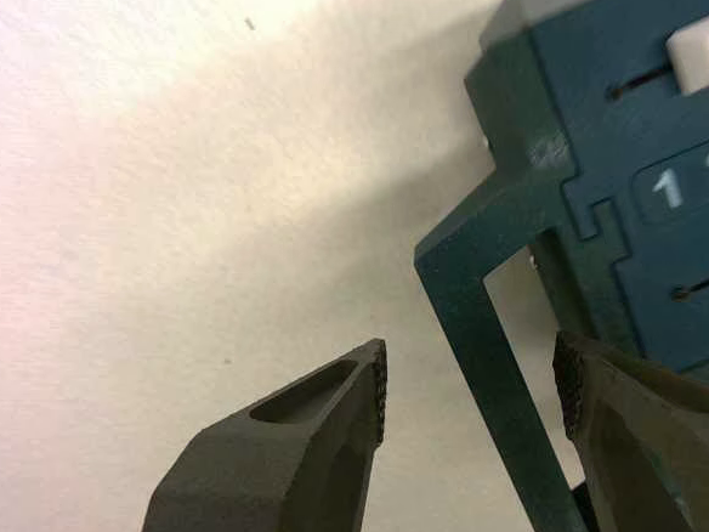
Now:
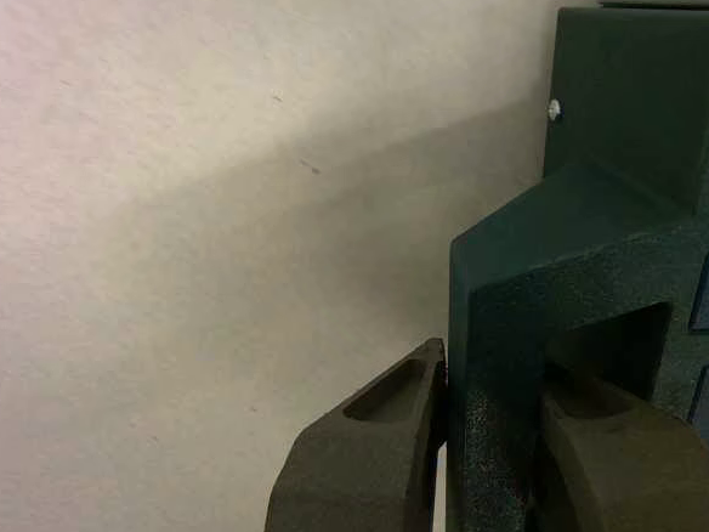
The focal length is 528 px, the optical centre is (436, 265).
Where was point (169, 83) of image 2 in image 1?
hidden
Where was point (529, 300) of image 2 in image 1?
moved
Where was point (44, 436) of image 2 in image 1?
out of view
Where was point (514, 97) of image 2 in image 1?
hidden
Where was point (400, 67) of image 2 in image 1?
hidden
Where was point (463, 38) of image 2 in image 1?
hidden
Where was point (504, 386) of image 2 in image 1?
on the gripper
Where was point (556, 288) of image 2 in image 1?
moved
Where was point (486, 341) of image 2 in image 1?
on the gripper
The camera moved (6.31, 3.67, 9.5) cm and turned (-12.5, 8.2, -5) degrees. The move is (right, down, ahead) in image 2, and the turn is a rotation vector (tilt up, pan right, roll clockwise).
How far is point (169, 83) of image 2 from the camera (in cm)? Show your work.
Same point in image 1: hidden, so can't triangulate
Estimated depth ≈ 14.7 cm
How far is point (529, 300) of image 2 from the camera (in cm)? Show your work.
Same point in image 1: it moved, so can't triangulate
Estimated depth ≈ 8.2 cm
